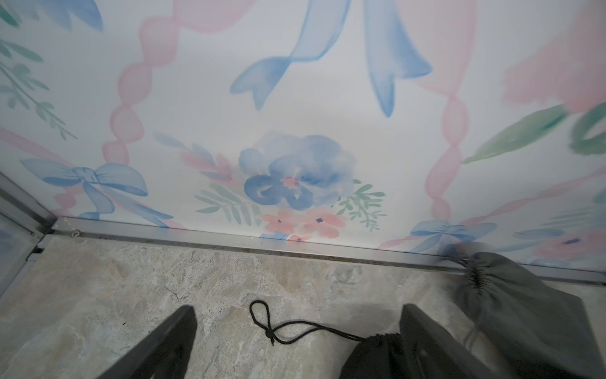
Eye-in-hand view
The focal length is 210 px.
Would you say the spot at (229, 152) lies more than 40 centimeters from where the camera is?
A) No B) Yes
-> A
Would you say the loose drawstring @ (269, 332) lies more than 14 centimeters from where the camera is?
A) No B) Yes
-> B
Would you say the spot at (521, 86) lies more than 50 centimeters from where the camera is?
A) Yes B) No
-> B
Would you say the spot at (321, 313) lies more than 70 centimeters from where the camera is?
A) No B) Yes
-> A
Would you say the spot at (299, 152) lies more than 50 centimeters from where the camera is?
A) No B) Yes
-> A
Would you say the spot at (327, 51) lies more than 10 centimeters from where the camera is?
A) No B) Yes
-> B
